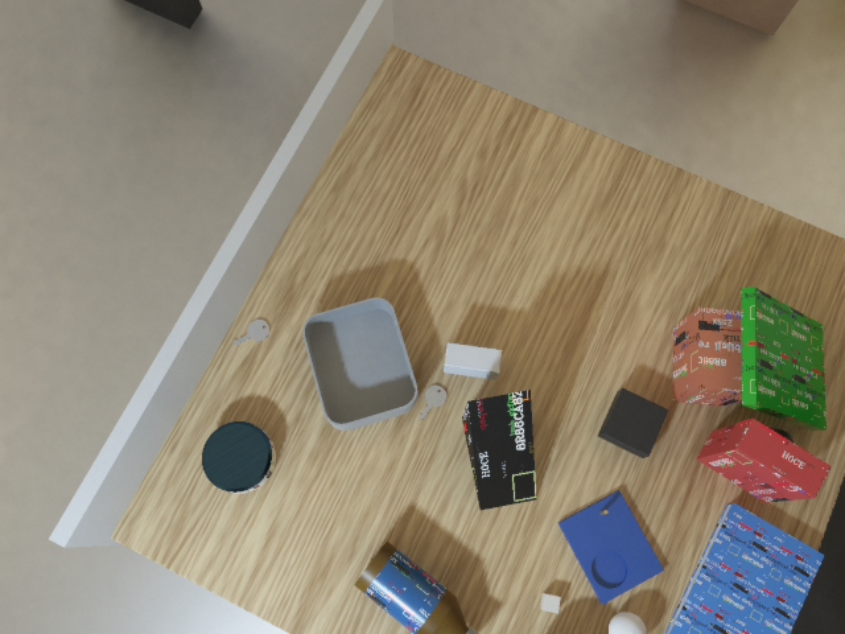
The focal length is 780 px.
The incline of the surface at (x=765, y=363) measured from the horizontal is 41°.
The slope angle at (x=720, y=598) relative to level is 0°.
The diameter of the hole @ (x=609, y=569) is 43 mm.
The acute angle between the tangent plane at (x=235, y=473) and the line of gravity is 90°.
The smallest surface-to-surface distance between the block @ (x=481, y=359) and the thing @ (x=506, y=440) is 40 mm.
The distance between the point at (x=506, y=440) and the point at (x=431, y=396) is 131 mm.
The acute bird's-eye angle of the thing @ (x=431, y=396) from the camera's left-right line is 54°.
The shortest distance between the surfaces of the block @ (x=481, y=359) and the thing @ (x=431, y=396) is 19 mm.
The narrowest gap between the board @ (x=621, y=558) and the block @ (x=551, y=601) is 41 mm.
